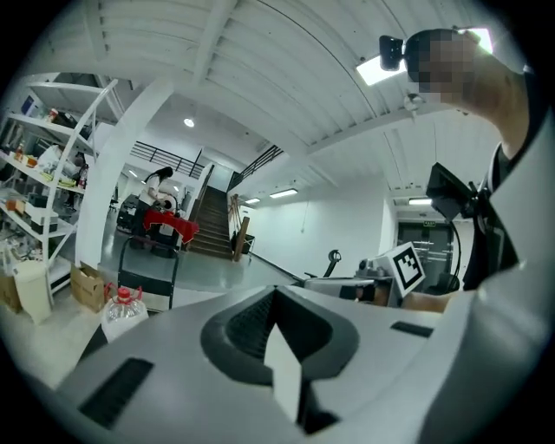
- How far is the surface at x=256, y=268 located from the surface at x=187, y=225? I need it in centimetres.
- 197.6 centimetres
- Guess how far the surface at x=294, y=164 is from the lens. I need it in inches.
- 95.2 inches
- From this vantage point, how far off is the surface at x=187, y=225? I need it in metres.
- 1.999 metres
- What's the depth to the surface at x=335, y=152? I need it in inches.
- 80.2 inches
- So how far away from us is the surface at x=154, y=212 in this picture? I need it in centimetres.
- 165.3 centimetres
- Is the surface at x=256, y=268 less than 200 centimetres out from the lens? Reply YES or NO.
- NO
